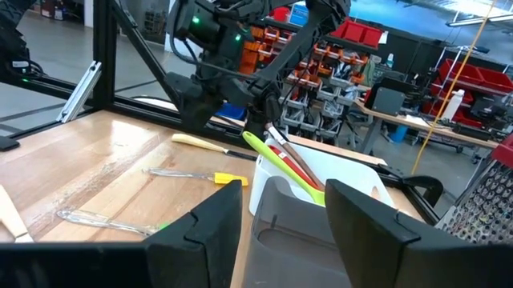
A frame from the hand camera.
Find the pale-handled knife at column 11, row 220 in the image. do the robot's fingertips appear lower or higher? Higher
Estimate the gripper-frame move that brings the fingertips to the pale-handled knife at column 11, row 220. Left: 10.8 inches, then down: 4.6 inches, then forward: 5.3 inches
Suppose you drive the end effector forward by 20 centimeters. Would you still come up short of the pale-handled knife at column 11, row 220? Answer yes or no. No
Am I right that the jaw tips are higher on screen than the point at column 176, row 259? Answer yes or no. Yes
